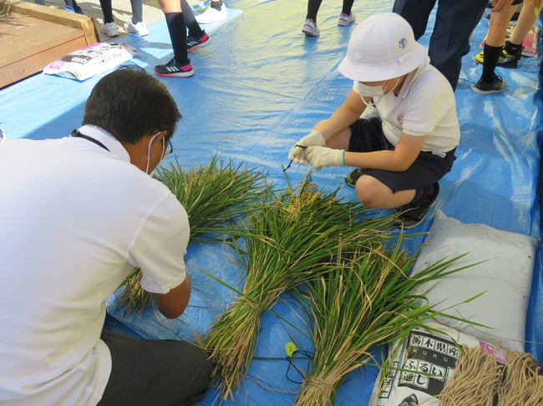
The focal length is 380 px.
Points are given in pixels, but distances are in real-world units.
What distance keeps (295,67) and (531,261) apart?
7.44 feet

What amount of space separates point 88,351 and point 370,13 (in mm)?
4087

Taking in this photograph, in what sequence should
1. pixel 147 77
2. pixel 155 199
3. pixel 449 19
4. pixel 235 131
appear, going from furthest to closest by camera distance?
pixel 235 131, pixel 449 19, pixel 147 77, pixel 155 199

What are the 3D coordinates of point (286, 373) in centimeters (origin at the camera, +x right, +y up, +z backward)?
(6, -61, -137)

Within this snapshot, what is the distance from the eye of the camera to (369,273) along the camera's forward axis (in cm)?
148

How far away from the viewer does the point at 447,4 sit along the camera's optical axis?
2.06 m

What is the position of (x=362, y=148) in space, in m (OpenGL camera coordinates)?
(0.48, 0.29, -2.02)

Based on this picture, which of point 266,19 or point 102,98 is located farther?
point 266,19

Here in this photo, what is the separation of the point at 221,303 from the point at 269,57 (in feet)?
7.74

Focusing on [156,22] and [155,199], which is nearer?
[155,199]

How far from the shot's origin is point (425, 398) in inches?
44.5

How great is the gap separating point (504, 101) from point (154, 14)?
3.56m

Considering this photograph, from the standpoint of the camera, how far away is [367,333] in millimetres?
1341

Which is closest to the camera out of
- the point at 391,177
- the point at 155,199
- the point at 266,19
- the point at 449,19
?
the point at 155,199

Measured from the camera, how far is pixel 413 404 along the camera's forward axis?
3.71ft

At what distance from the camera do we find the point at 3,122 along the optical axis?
2.59 meters

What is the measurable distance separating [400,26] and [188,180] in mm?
1162

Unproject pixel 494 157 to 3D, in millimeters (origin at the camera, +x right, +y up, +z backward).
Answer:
(1287, 266, -2219)

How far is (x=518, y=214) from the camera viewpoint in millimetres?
1891

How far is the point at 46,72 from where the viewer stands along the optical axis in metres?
3.07

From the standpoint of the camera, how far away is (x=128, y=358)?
111cm

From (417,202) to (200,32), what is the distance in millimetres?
2551

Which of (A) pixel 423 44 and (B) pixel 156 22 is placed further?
(B) pixel 156 22
